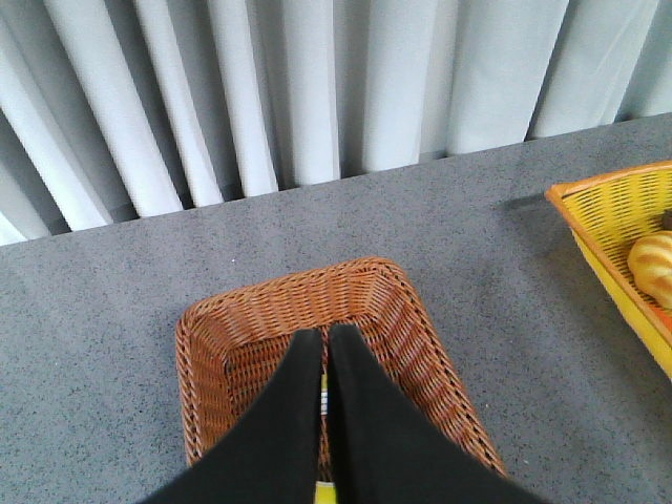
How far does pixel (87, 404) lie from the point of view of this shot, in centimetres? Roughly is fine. 53 centimetres
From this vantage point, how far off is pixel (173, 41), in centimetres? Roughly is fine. 55 centimetres
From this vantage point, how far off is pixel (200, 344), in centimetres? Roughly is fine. 52 centimetres
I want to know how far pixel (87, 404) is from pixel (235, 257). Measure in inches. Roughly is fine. 9 inches
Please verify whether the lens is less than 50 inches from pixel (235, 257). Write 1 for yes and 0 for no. 1
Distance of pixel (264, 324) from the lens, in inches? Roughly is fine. 22 inches
